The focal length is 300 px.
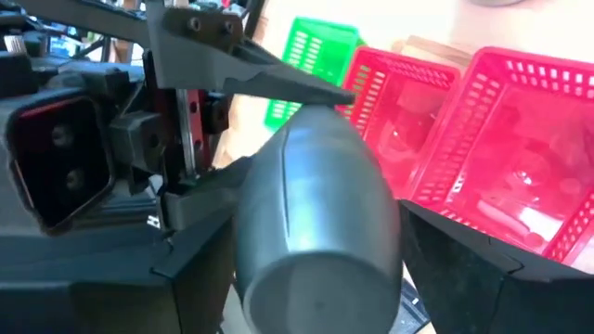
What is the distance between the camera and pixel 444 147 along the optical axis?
258 mm

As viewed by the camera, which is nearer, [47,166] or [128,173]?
[47,166]

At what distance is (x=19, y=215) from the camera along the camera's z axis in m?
0.100

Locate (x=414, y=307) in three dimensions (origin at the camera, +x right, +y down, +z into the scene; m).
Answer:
(0.124, 0.148, 0.314)

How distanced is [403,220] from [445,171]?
199 mm

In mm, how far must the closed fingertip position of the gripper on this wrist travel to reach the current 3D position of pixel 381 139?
262

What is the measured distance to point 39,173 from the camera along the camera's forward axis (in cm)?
10.1

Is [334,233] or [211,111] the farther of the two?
[211,111]

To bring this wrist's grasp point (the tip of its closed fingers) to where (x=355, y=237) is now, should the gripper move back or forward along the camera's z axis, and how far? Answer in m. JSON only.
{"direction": "back", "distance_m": 0.044}

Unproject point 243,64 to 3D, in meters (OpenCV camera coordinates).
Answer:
(-0.020, -0.040, 0.120)

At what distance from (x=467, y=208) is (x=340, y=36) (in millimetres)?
234

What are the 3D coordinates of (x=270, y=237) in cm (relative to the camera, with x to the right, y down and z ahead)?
(-0.5, 1.6, 6.7)

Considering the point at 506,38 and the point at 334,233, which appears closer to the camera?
the point at 334,233

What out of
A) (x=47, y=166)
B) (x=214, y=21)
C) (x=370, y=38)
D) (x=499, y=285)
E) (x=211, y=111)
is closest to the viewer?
(x=499, y=285)

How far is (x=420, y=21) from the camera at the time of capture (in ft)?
1.049

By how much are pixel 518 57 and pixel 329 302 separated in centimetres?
23.5

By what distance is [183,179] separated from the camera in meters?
0.160

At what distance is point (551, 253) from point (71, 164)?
1.027 ft

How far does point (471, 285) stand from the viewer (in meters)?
0.071

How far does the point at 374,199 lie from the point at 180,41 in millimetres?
93

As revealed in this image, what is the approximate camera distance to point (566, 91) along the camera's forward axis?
0.225 metres

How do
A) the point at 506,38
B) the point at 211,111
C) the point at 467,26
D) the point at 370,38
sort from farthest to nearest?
the point at 370,38
the point at 467,26
the point at 506,38
the point at 211,111

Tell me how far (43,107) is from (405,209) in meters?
0.130

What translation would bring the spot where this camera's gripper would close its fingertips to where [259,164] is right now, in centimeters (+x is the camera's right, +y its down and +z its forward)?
(-2.2, -1.9, -1.6)

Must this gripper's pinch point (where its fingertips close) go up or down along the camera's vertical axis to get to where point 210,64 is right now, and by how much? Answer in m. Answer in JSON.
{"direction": "up", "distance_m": 0.059}

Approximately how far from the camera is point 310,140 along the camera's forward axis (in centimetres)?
9.0

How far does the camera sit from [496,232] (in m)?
0.265
